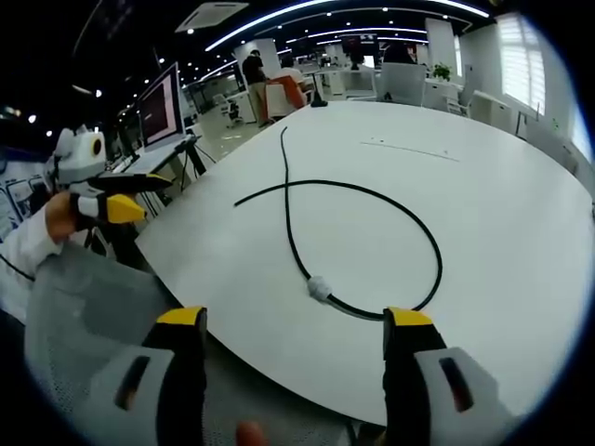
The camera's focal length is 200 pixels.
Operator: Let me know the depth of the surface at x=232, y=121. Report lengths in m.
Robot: 3.81
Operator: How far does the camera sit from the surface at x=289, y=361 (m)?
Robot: 0.18
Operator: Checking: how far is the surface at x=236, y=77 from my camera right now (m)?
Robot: 4.23
